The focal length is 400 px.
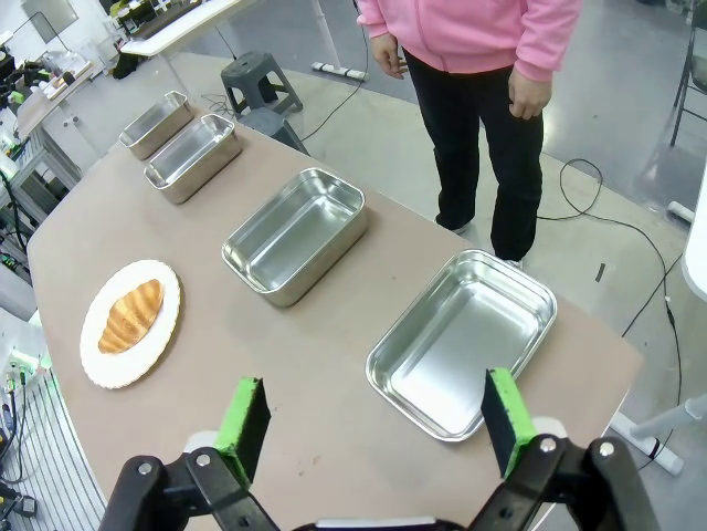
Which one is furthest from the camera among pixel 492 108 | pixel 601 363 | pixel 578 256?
pixel 578 256

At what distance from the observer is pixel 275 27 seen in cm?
323.0

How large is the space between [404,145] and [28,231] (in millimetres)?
2458

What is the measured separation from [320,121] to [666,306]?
77.97 inches

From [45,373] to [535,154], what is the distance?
4.525 ft

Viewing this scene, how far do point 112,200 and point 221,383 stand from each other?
569 millimetres

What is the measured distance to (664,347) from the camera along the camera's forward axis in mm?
1067

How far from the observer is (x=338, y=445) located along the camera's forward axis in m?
0.398

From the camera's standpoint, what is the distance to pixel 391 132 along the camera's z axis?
2.000 m

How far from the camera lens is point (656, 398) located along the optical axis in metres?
0.999

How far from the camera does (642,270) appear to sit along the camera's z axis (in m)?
1.232

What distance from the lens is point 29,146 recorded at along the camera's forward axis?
167.6 centimetres

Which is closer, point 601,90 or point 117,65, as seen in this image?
point 601,90

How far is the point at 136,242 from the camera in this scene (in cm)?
66.7

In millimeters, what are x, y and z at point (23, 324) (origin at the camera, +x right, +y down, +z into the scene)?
(-850, 130, 768)

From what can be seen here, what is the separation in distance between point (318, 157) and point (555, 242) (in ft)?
4.126

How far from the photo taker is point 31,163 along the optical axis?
5.113 feet

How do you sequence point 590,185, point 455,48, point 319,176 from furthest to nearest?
point 590,185
point 455,48
point 319,176

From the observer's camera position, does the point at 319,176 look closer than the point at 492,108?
Yes

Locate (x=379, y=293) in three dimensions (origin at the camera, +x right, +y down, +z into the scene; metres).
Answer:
(0.031, 0.024, 0.482)

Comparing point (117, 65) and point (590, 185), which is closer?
point (590, 185)

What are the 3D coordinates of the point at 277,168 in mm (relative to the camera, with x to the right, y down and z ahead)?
(-130, -179, 656)

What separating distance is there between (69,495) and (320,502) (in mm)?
648
